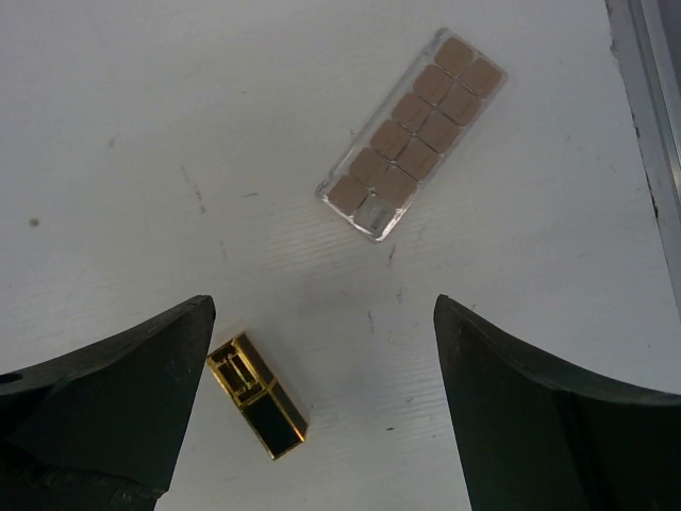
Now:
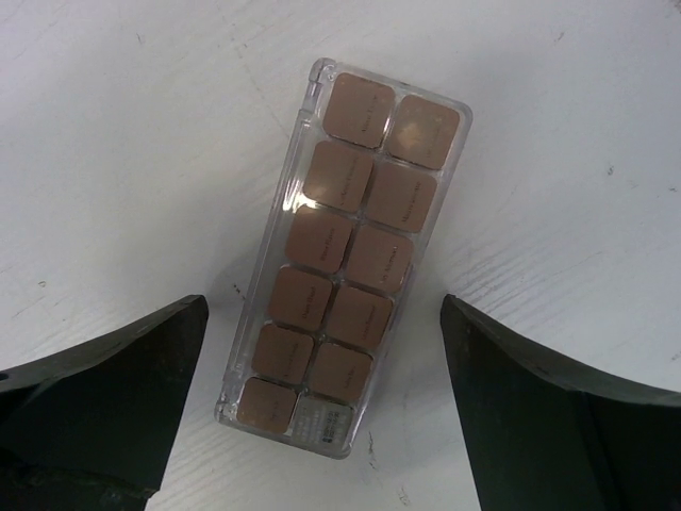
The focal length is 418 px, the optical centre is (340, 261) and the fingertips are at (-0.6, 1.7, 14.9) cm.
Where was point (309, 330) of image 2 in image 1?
[388, 158]
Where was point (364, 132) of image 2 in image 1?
[452, 67]
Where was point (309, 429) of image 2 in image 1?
[366, 217]
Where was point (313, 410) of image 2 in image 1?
[373, 205]
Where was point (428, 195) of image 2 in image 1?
[474, 109]
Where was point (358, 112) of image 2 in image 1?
[453, 57]
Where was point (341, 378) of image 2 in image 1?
[396, 190]
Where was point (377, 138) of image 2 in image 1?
[458, 72]
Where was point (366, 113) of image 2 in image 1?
[457, 59]
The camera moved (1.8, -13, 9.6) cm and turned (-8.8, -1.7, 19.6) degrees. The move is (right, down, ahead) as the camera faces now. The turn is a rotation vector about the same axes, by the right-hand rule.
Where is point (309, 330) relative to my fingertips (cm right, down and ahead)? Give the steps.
Same point in image 1: (388, 158)
Lens distortion: small
Without the rotation = (388, 158) rotated by (8.8, 1.7, -19.6) degrees = (352, 74)
Shift in y = 74 - 330 = -256 px
Pixels from centre = 74 - 261 = -187 px
Depth = (focal length · move down - pixels from centre · move ahead) / shift = (418 · (-13) - (-187) · 9.6) / (-256) = (-5434 - (-1795.2)) / (-256) = -3638.8 / (-256) = 14.2 cm
Right of the camera = (x - centre x) · depth / focal length = (309 - 340) · 14.2 / 418 = -1.1 cm
Down from the camera = (y - centre y) · depth / focal length = (330 - 261) · 14.2 / 418 = 2.3 cm
Offset = (right, down, depth) - fingertips = (-1.1, 2.3, 14.2) - (-0.6, 1.7, 14.9) = (-0.5, 0.6, -0.7) cm
If I closed now, would that point be between the fingertips? yes
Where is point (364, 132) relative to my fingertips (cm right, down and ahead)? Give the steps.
Same point in image 1: (452, 67)
Lens distortion: small
Without the rotation = (452, 67) rotated by (8.8, 1.7, -19.6) degrees = (386, -51)
Shift in y = -51 - 132 = -183 px
Pixels from centre = -51 - 261 = -312 px
Depth = (focal length · move down - pixels from centre · move ahead) / shift = (418 · (-13) - (-312) · 9.6) / (-183) = (-5434 - (-2995.2)) / (-183) = -2438.8 / (-183) = 13.3 cm
Right of the camera = (x - centre x) · depth / focal length = (364 - 340) · 13.3 / 418 = 0.8 cm
Down from the camera = (y - centre y) · depth / focal length = (132 - 261) · 13.3 / 418 = -4.1 cm
Offset = (right, down, depth) - fingertips = (0.8, -4.1, 13.3) - (-0.6, 1.7, 14.9) = (1.4, -5.8, -1.6) cm
If I closed now, would that point be between the fingertips? no
